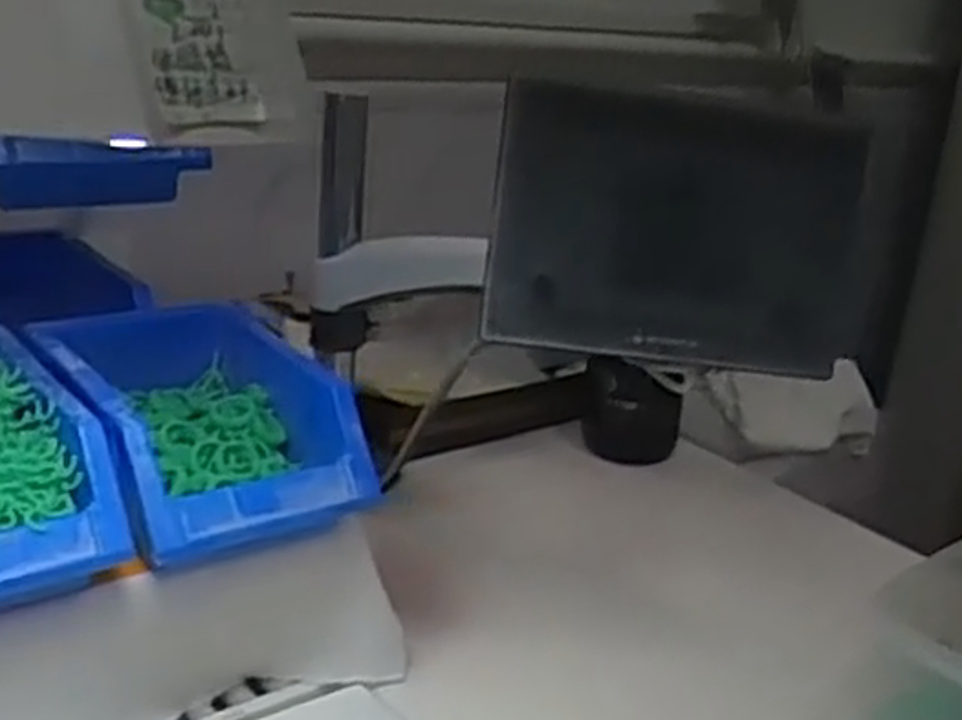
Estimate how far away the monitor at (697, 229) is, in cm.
63.9
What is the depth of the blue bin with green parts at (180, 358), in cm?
63.4
